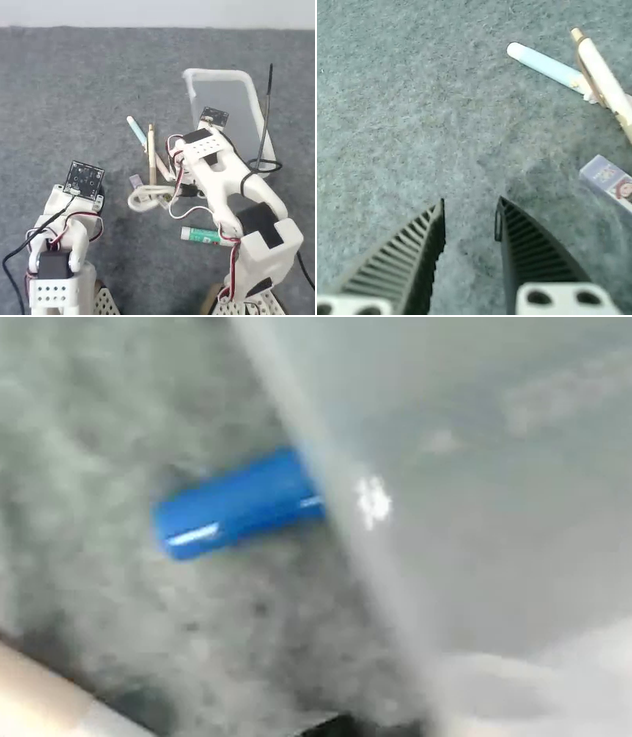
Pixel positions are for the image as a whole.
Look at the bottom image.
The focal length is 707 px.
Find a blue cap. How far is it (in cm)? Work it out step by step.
Pixel: (238, 500)
Edge pixels: (155, 528), (312, 480)
Apparent size = sqrt((312 - 155)^2 + (528 - 480)^2) = 164 px
Actual size ≈ 2.6 cm
Depth = focal length * actual size / apparent size = 707 * 2.6 / 164 = 11.2 cm
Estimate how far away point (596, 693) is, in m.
0.134
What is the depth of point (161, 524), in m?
0.112
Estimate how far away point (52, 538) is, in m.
0.118
